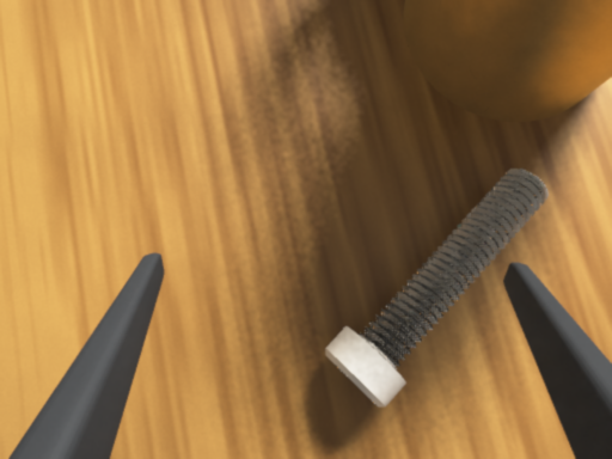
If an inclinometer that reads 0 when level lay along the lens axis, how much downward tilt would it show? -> 79°
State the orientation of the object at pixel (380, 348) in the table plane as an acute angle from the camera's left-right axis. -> 46°
